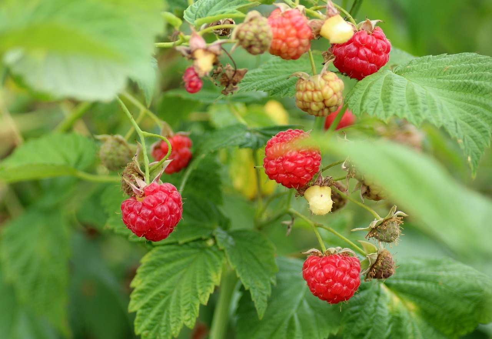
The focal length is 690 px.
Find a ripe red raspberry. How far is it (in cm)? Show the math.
Position in the image: (332, 276)
Opposite edges: (302, 273), (360, 279)
Apparent size = √((360 - 302)² + (279 - 273)²) = 58 px
Physical size ≈ 2.0 cm
Distance = focal length · physical size / apparent size = 690 · 2.0 / 58 = 23.8 cm
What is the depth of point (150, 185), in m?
0.23
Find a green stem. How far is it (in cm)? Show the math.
Position in the image: (140, 136)
Opposite edges: (118, 96), (149, 182)
Apparent size = √((149 - 118)² + (182 - 96)²) = 91 px
Physical size ≈ 3.0 cm
Distance = focal length · physical size / apparent size = 690 · 3.0 / 91 = 22.7 cm
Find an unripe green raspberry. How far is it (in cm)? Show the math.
Position in the image: (319, 93)
Opposite edges: (295, 94), (341, 92)
Apparent size = √((341 - 295)² + (94 - 92)²) = 46 px
Physical size ≈ 1.5 cm
Distance = focal length · physical size / apparent size = 690 · 1.5 / 46 = 22.5 cm
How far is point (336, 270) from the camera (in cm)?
22.9
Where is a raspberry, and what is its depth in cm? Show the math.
Position in the image: (153, 212)
Opposite edges: (127, 227), (180, 195)
Apparent size = √((180 - 127)² + (227 - 195)²) = 62 px
Physical size ≈ 2.0 cm
Distance = focal length · physical size / apparent size = 690 · 2.0 / 62 = 22.3 cm
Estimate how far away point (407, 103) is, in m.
0.22
